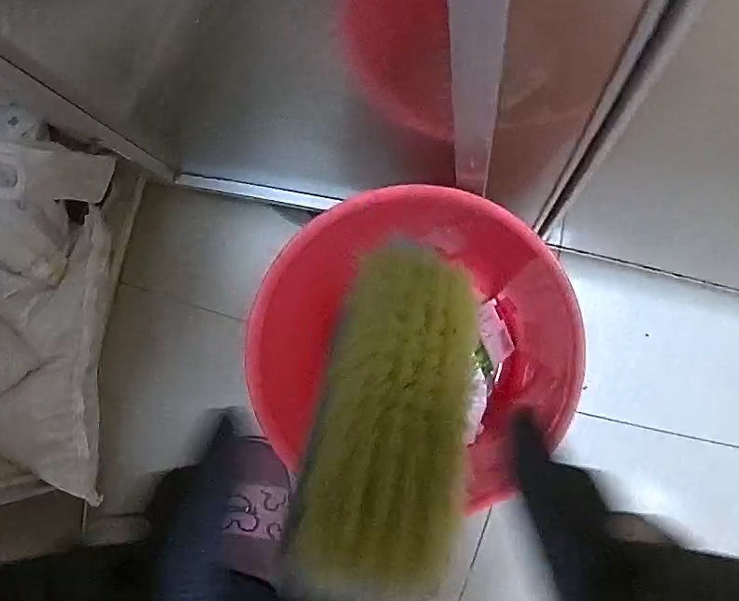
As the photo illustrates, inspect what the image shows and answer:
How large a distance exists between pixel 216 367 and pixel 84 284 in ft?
0.510

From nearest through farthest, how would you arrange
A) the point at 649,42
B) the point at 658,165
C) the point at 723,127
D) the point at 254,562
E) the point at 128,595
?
the point at 128,595 < the point at 649,42 < the point at 723,127 < the point at 658,165 < the point at 254,562

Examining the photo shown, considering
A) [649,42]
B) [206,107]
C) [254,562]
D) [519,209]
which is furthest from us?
[254,562]

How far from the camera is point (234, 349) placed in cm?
54.6

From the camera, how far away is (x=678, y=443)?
48.1 centimetres

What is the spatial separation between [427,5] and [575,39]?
52 mm

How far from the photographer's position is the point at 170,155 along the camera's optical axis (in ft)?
1.480

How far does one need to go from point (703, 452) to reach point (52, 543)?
640mm

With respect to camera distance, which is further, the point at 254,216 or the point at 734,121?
the point at 254,216

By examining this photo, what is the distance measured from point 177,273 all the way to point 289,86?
0.342 meters

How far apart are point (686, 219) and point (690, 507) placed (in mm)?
318

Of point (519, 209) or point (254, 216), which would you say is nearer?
point (519, 209)

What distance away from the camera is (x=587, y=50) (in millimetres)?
174

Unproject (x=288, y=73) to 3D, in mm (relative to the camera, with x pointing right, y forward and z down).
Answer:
(-39, 254, -107)

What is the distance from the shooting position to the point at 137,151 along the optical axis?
0.445 metres

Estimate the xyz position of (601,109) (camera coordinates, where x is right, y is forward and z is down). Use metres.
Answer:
(0.097, 0.216, -0.079)

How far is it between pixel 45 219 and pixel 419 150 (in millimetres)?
322

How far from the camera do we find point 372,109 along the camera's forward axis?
0.915 ft

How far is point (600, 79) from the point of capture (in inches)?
7.53

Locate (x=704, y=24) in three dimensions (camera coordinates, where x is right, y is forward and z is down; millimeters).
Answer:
(101, 136, -81)

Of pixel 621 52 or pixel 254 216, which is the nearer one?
pixel 621 52

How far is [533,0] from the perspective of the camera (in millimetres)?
155

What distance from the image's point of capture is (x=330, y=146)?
0.349m
